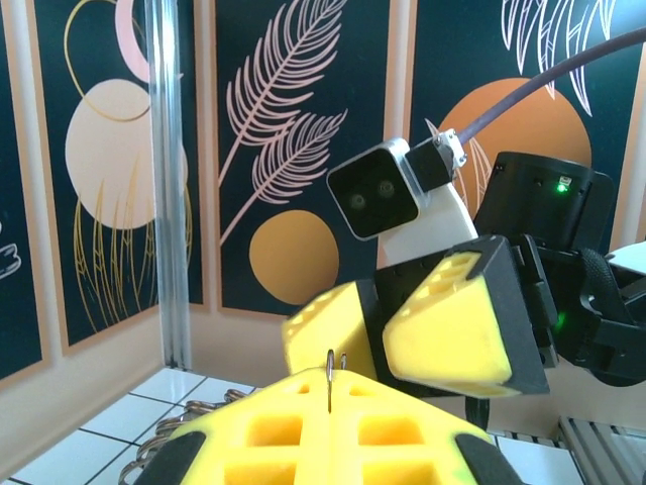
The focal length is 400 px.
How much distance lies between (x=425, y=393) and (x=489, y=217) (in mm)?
119

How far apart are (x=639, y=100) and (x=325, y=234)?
50.5cm

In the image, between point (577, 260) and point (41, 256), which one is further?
point (41, 256)

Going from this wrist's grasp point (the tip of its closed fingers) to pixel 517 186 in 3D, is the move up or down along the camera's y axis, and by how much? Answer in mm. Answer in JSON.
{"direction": "up", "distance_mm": 69}

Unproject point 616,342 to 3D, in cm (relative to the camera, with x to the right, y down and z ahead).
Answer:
(17.3, 5.7, 23.2)

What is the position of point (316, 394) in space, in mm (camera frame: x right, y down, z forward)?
(-1, 29, 77)

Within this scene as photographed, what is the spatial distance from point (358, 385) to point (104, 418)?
26.72 inches

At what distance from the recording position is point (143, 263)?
75.3cm

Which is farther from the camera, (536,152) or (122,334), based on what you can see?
(122,334)

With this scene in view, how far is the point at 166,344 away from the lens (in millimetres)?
827

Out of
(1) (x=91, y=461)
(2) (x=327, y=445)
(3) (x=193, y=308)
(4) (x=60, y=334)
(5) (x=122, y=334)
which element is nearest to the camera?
(2) (x=327, y=445)

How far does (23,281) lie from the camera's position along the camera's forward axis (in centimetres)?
52.9

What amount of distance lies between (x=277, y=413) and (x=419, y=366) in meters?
0.06

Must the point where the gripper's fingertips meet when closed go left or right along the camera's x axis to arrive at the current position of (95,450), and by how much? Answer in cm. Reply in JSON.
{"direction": "left", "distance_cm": 31.3}

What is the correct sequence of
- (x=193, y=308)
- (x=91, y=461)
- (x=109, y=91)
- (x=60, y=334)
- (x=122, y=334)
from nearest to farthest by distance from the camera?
(x=91, y=461) → (x=60, y=334) → (x=109, y=91) → (x=122, y=334) → (x=193, y=308)

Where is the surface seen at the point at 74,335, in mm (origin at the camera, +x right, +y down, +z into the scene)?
(-383, 141, 614)

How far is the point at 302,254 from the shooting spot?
0.74 meters

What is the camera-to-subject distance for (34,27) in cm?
51.5

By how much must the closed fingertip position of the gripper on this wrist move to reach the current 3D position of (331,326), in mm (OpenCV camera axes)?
(3, 2, 81)

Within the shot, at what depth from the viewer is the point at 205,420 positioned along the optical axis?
68 mm

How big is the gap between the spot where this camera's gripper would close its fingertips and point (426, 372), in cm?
4.2

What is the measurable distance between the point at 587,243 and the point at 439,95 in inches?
17.68

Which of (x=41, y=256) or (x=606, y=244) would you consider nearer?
(x=41, y=256)

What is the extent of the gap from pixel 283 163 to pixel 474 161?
1.065 ft

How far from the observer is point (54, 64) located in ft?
1.78

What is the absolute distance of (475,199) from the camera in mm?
641

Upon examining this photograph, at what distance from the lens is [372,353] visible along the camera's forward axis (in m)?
0.19
